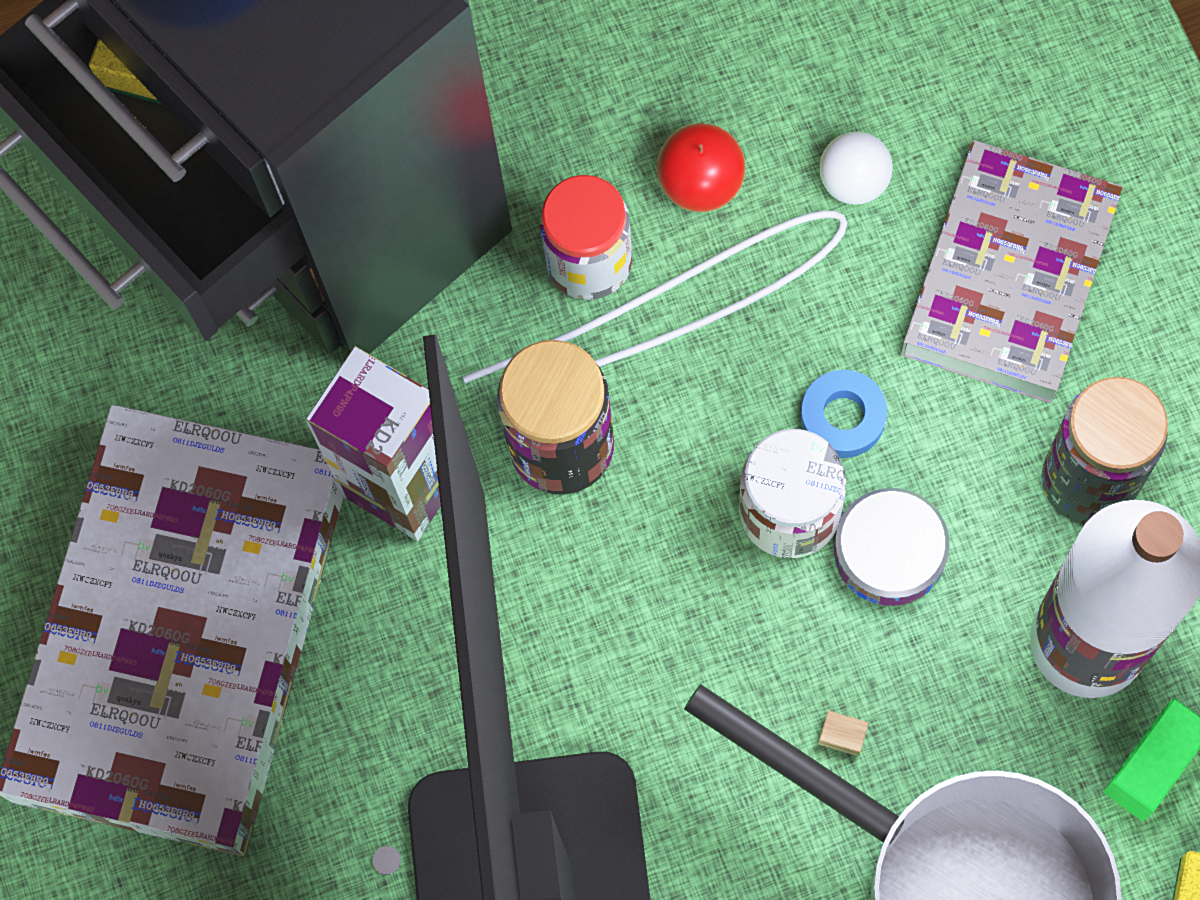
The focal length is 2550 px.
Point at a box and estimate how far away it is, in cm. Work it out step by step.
Location: (174, 631)
Endpoints: (119, 827), (227, 430)
Apparent size = sqrt((227 - 119)^2 + (827 - 430)^2) = 411 px
Physical size ≈ 30.6 cm
Distance = focal length * physical size / apparent size = 2550 * 30.6 / 411 = 189.9 cm
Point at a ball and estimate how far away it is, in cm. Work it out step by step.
Location: (856, 167)
Endpoints: (820, 168), (892, 168)
Apparent size = 892 - 820 = 72 px
Physical size ≈ 5.6 cm
Distance = focal length * physical size / apparent size = 2550 * 5.6 / 72 = 198.3 cm
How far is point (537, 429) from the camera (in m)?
1.826
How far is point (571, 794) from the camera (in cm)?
188.4
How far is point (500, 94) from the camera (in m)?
2.060
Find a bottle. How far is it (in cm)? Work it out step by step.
Location: (1116, 598)
Endpoints: (1062, 564), (1169, 635)
Apparent size = sqrt((1169 - 1062)^2 + (635 - 564)^2) = 128 px
Physical size ≈ 8.4 cm
Distance = focal length * physical size / apparent size = 2550 * 8.4 / 128 = 167.3 cm
